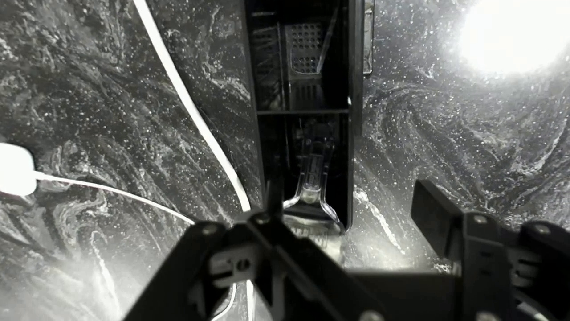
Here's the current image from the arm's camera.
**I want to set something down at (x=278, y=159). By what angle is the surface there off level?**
~85 deg

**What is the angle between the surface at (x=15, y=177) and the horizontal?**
~1 deg

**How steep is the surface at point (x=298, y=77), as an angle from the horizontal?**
~1 deg

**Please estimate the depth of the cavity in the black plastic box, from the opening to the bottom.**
~0.10 m

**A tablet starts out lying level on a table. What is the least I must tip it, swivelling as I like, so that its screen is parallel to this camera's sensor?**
~26 deg

